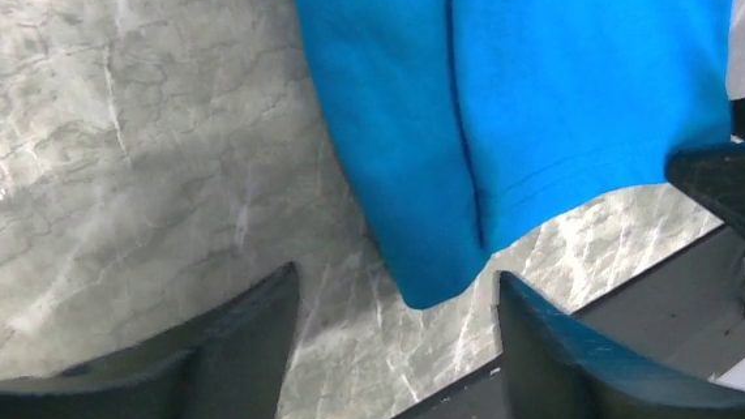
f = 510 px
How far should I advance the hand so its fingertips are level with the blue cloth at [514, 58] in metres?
around 0.054 m

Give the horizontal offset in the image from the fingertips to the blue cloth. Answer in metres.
0.035 m right

